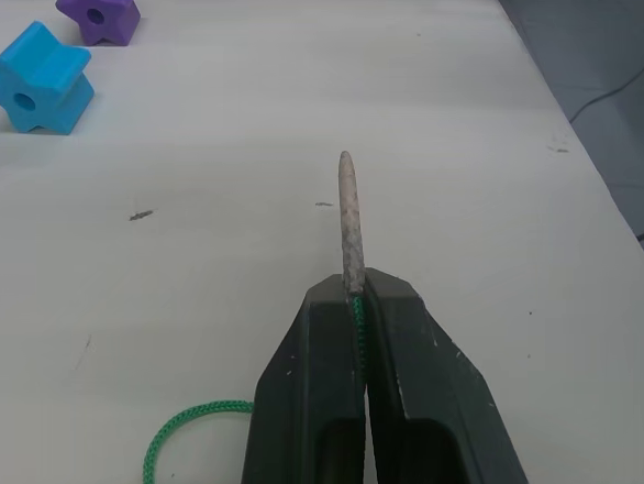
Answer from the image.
Camera distance of the surface at (53, 91)? [cm] No need to be exact. Use a full sentence. Answer: Measured from the camera, the surface at (53, 91) is 16 cm away.
Tell me whether the surface at (68, 146) is closer to the camera than the surface at (110, 21). Answer: Yes.
How far off is the surface at (378, 479) from whoever took this picture? [cm] No need to be exact. Use a full sentence. Answer: From the lens, the surface at (378, 479) is about 7 cm away.
